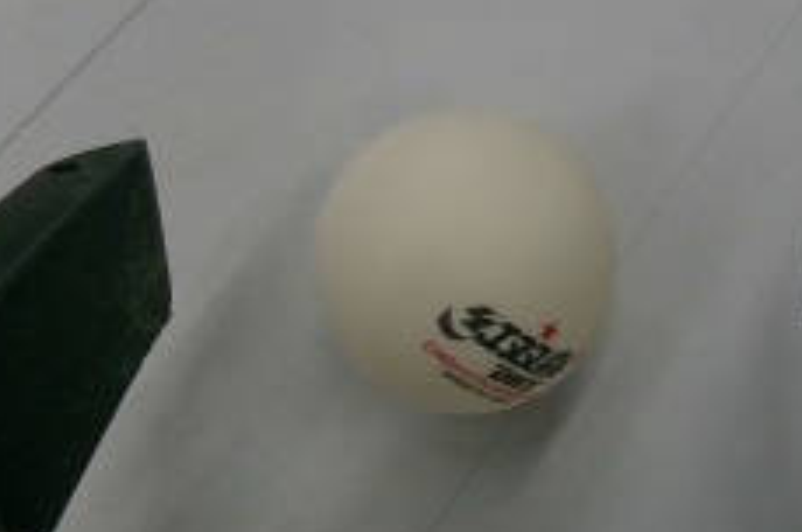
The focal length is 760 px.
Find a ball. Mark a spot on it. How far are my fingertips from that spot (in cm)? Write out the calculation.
Where the fingertips would meet: pixel (474, 211), depth ≈ 10.8 cm
Ball: pixel (464, 260), depth ≈ 8.5 cm
Forward = object depth - fingertip depth = 8.5 - 10.8 = -2.3 cm
Right of the fingertips ≈ -0.2 cm
Down from the fingertips ≈ 0.6 cm
Total distance = √(forward² + right² + down²) = √((-2.3)² + (-0.2)² + 0.6²) = 2.4 cm
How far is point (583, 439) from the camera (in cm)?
11.8
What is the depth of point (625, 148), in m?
0.130
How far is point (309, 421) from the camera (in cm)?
11.6
